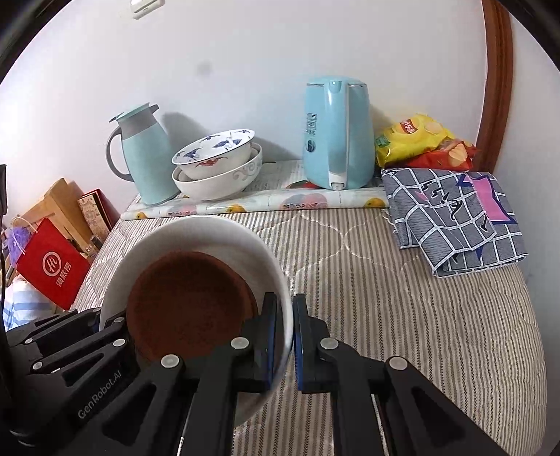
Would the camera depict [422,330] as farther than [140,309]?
Yes

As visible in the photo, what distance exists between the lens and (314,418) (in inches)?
6.64

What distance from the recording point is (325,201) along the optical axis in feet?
1.222

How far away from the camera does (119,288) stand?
117 mm

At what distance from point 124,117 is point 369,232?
537 mm

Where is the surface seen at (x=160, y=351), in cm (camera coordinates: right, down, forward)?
(-6.3, 6.2, 9.1)

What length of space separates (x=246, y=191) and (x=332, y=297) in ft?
0.947

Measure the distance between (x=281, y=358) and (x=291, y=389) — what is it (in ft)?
0.557

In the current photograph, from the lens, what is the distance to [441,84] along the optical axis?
0.340 metres

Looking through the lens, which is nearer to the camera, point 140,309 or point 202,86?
point 140,309

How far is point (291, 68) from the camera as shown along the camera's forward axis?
15.42 inches

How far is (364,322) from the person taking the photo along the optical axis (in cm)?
23.9

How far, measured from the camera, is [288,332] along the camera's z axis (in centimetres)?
8.6

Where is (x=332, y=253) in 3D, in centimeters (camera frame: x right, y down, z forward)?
(7.8, 3.7, 32.2)

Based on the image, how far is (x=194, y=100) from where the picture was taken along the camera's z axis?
45.0cm

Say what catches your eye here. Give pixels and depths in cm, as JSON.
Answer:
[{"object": "brown bowl", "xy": [189, 308], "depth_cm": 11.4}, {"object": "white bowl", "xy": [207, 231], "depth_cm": 13.6}]

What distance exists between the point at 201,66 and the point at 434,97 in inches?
21.40

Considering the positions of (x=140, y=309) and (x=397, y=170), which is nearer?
(x=140, y=309)
